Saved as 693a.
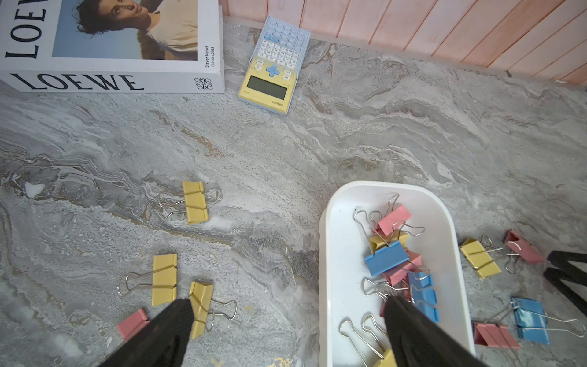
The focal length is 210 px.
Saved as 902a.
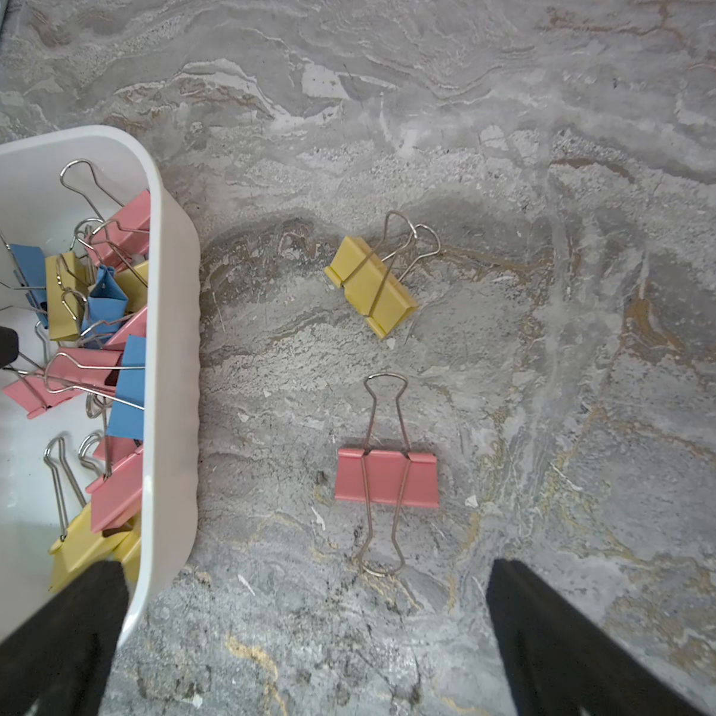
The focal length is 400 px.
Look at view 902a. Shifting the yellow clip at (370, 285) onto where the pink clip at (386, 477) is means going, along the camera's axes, 1 centimeter right, 9 centimeters down and 1 centimeter back.
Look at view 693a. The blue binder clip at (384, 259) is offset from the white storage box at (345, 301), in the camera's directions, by 5 centimeters right, 5 centimeters up and 0 centimeters back.
